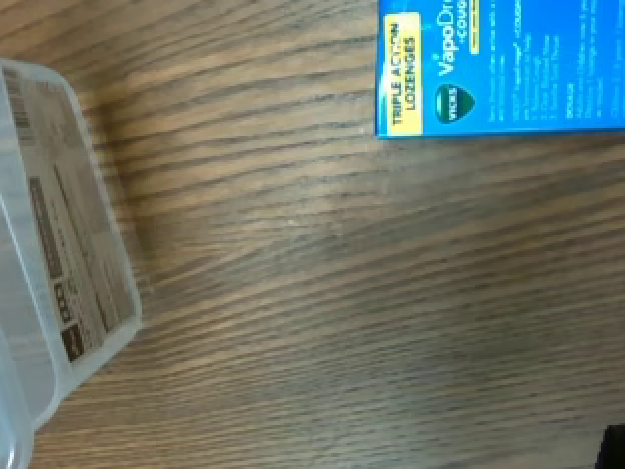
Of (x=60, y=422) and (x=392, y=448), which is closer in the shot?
(x=392, y=448)

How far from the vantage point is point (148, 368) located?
0.26m

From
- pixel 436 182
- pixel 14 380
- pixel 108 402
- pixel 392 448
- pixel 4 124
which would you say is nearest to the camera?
pixel 14 380

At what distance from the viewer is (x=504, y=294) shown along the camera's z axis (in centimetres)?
22.5

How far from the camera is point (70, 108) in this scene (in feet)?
0.76

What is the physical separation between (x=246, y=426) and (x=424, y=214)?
0.11 meters

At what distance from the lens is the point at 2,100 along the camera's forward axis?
0.18 metres

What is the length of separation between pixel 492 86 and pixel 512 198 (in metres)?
0.05

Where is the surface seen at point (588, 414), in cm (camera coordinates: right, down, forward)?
(9.4, 6.1, 22.7)

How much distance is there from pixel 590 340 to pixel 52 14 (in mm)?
225

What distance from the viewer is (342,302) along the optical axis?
0.24 meters

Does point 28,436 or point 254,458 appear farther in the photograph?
point 254,458

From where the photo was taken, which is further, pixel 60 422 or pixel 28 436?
pixel 60 422

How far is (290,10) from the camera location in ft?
0.72

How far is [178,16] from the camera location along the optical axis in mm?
229

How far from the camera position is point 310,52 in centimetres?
22.2

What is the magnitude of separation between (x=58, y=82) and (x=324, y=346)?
0.14m

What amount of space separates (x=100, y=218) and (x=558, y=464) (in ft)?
0.60

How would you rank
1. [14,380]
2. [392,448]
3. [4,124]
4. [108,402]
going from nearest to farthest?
[14,380] → [4,124] → [392,448] → [108,402]

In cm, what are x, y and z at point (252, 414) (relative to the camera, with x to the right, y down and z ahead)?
(-2.4, 7.0, 25.2)

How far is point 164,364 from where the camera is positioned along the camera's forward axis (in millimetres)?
255

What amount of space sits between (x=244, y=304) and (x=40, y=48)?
0.410 feet

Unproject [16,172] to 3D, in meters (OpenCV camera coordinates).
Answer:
(-0.083, -0.017, 0.177)
